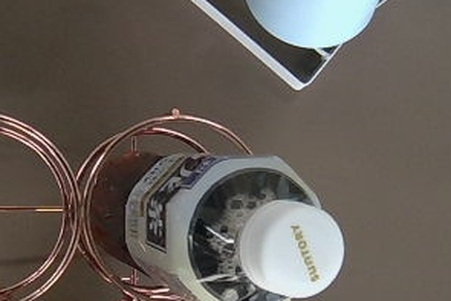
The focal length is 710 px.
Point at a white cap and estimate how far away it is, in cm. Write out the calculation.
Position in the image: (292, 245)
Edges: (242, 232), (341, 265)
Apparent size = √((341 − 242)² + (265 − 232)²) = 104 px
Actual size ≈ 3.5 cm
Distance from the camera = focal length × actual size ÷ apparent size = 710 × 3.5 ÷ 104 = 23.9 cm
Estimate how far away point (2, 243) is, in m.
0.435
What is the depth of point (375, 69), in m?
0.473
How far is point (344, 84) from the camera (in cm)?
47.0
